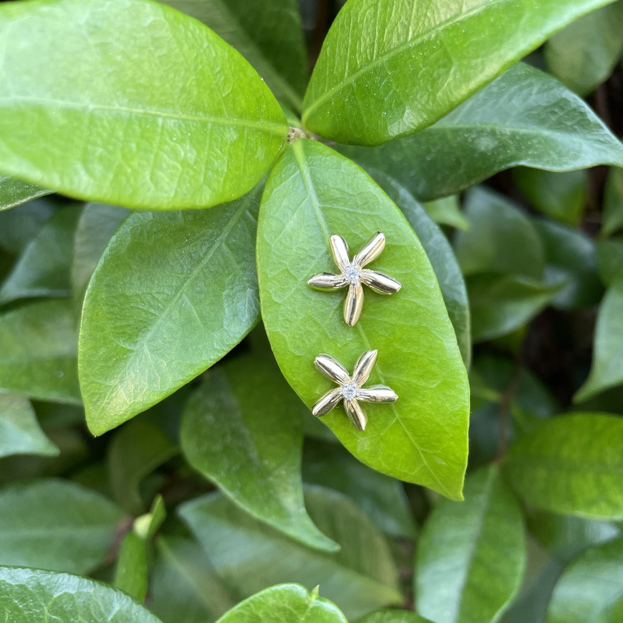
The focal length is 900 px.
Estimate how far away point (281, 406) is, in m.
0.14
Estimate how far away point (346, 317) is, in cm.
10.4
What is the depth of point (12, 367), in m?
0.14
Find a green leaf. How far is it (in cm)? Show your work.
Pixel: (379, 327)
Edges: (285, 153), (449, 496)
Span in the image = sqrt((449 - 285)^2 + (496 - 153)^2) = 380 px
True span: about 4.4 cm
Distance from the camera = focal length * true span / span in the image = 900 * 4.4 / 380 = 10.4 cm
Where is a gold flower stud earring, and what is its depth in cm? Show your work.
Pixel: (356, 275)
Edges: (345, 322), (378, 232)
Span in the image = sqrt((378 - 345)^2 + (322 - 232)^2) = 96 px
True span: about 1.1 cm
Distance from the camera = focal length * true span / span in the image = 900 * 1.1 / 96 = 10.3 cm
